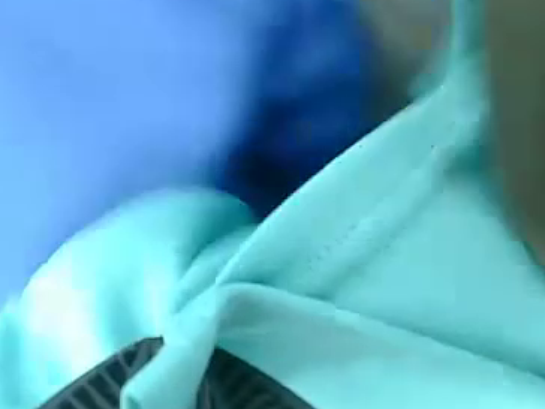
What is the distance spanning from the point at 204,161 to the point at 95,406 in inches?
3.77

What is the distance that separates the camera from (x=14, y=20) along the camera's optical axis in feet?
0.605

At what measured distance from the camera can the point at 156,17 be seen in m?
0.179

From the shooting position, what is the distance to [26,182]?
0.191 m

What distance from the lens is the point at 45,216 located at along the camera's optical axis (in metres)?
0.193

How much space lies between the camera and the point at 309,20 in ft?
0.614

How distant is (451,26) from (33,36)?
0.389 feet

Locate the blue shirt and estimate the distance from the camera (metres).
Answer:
(8, 152), 0.189 metres

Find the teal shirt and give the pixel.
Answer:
[366,316]

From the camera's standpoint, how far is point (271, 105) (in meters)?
0.193

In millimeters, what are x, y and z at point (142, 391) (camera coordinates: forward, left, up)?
(109, 21, -31)

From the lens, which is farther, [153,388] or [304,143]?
[304,143]

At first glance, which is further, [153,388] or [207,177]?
[207,177]

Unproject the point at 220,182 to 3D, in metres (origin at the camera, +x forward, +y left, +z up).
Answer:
(0.194, 0.015, 0.006)

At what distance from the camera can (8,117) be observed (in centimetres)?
18.7

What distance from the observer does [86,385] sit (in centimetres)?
10.9

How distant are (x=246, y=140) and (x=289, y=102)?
16mm

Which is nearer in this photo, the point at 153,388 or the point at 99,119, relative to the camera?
the point at 153,388

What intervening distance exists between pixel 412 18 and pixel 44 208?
0.403 ft
